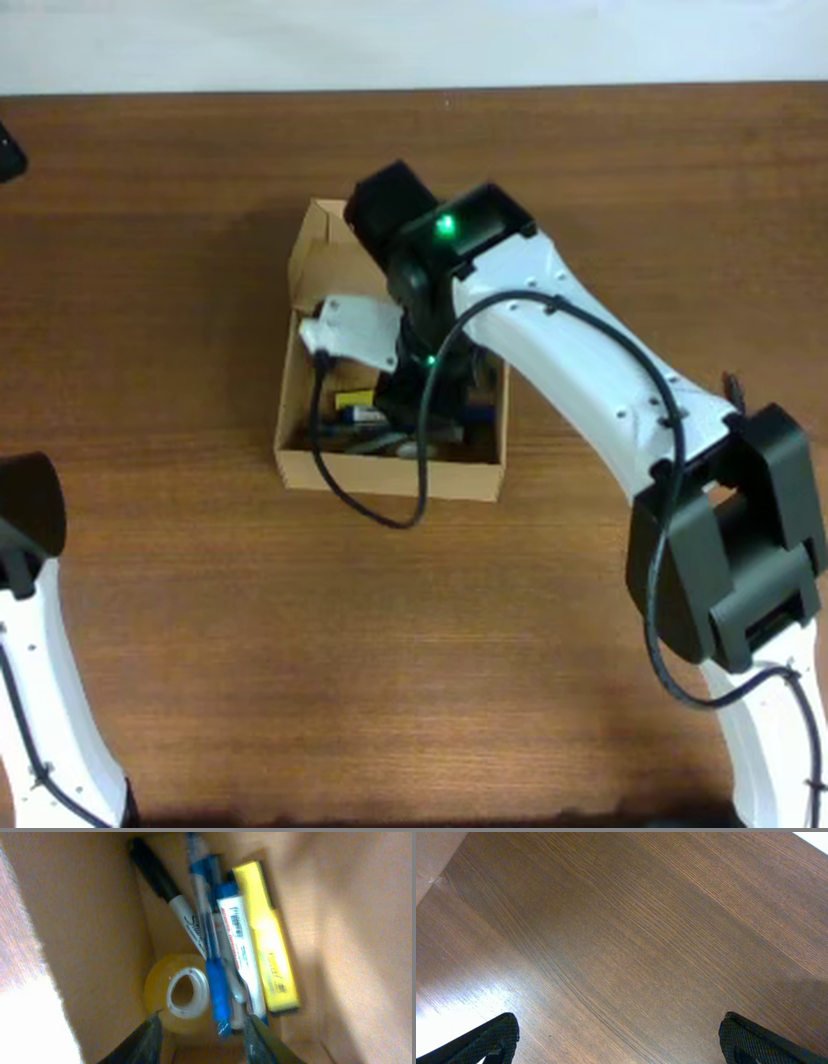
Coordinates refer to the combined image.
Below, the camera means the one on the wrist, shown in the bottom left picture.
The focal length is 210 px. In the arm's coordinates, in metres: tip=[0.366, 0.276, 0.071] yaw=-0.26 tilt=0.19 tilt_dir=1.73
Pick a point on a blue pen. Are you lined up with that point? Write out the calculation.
Blue pen: pixel (215, 973)
Going straight down, the gripper lands at: (209, 979)
Gap right in the image ≈ 0.004 m
Gap up in the image ≈ 0.004 m
Image right, in the arm's axes = (cos(yaw), sin(yaw)) = (cos(-0.26), sin(-0.26)) = (0.966, -0.257)
Image up, in the arm's axes = (-sin(yaw), cos(yaw)) = (0.257, 0.966)
Move = gap right * image right + gap up * image up = 0.004 * (0.966, -0.257) + 0.004 * (0.257, 0.966) = (0.005, 0.003) m
Target = tip + move = (0.366, 0.276) + (0.005, 0.003) = (0.371, 0.279) m
Length of the move = sqrt(0.005^2 + 0.003^2) = 0.006 m
Lined up (within 0.02 m)? 0.006 < 0.02, so yes
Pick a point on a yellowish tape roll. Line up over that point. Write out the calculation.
Yellowish tape roll: pixel (177, 992)
Going straight down, the gripper lands at: (209, 979)
Gap right in the image ≈ -0.024 m
Gap up in the image ≈ -0.012 m
Image right, in the arm's axes = (cos(yaw), sin(yaw)) = (cos(-0.26), sin(-0.26)) = (0.966, -0.257)
Image up, in the arm's axes = (-sin(yaw), cos(yaw)) = (0.257, 0.966)
Move = gap right * image right + gap up * image up = -0.024 * (0.966, -0.257) + (-0.012) * (0.257, 0.966) = (-0.026, -0.005) m
Target = tip + move = (0.366, 0.276) + (-0.026, -0.005) = (0.340, 0.271) m
Length of the move = sqrt((-0.026)^2 + (-0.005)^2) = 0.026 m
Lined up already (within 0.02 m)? 0.026 >= 0.02, so no
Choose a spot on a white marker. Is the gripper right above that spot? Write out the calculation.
White marker: pixel (238, 942)
Going straight down, the gripper lands at: (209, 979)
Gap right in the image ≈ 0.018 m
Gap up in the image ≈ 0.025 m
Image right, in the arm's axes = (cos(yaw), sin(yaw)) = (cos(-0.26), sin(-0.26)) = (0.966, -0.257)
Image up, in the arm's axes = (-sin(yaw), cos(yaw)) = (0.257, 0.966)
Move = gap right * image right + gap up * image up = 0.018 * (0.966, -0.257) + 0.025 * (0.257, 0.966) = (0.024, 0.020) m
Target = tip + move = (0.366, 0.276) + (0.024, 0.020) = (0.390, 0.296) m
Length of the move = sqrt(0.024^2 + 0.020^2) = 0.031 m
Lined up (within 0.02 m)? 0.031 >= 0.02, so no
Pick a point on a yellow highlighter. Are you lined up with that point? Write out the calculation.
Yellow highlighter: pixel (270, 954)
Going straight down, the gripper lands at: (209, 979)
Gap right in the image ≈ 0.043 m
Gap up in the image ≈ 0.014 m
Image right, in the arm's axes = (cos(yaw), sin(yaw)) = (cos(-0.26), sin(-0.26)) = (0.966, -0.257)
Image up, in the arm's axes = (-sin(yaw), cos(yaw)) = (0.257, 0.966)
Move = gap right * image right + gap up * image up = 0.043 * (0.966, -0.257) + 0.014 * (0.257, 0.966) = (0.045, 0.002) m
Target = tip + move = (0.366, 0.276) + (0.045, 0.002) = (0.411, 0.278) m
Length of the move = sqrt(0.045^2 + 0.002^2) = 0.045 m
Lined up (within 0.02 m)? 0.045 >= 0.02, so no
